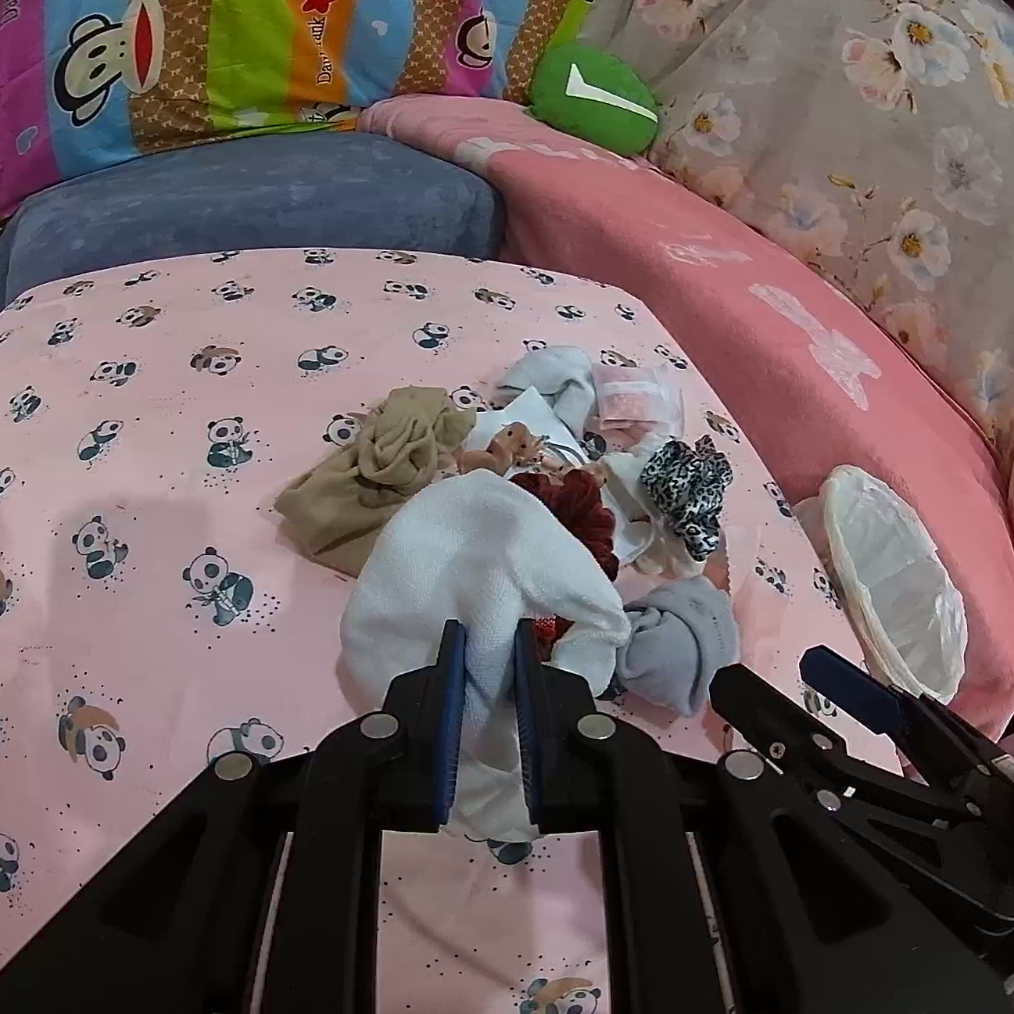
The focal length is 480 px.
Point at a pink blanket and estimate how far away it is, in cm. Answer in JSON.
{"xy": [814, 382], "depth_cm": 42.7}
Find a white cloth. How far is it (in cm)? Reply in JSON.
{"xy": [561, 375], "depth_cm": 26.5}
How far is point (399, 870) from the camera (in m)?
0.14
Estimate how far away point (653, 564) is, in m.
0.25
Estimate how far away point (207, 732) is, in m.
0.15
